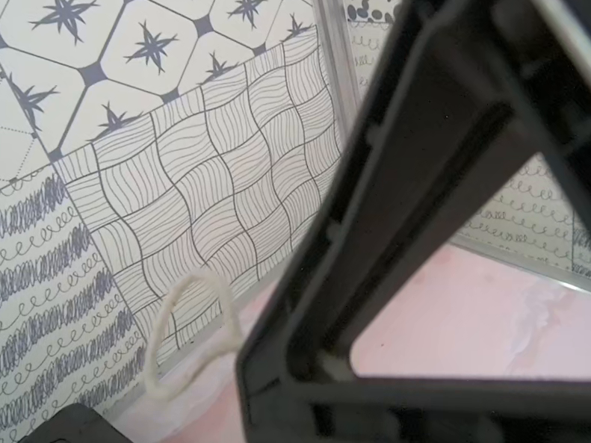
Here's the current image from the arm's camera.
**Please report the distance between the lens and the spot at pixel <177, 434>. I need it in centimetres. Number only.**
55.2

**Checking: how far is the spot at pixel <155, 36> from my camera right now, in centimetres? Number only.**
54.7

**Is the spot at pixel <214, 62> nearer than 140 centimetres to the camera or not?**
Yes.

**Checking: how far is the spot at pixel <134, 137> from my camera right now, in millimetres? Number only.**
559

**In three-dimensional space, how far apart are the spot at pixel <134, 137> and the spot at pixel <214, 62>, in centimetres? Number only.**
12.8

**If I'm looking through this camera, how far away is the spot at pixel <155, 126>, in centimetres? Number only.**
57.2

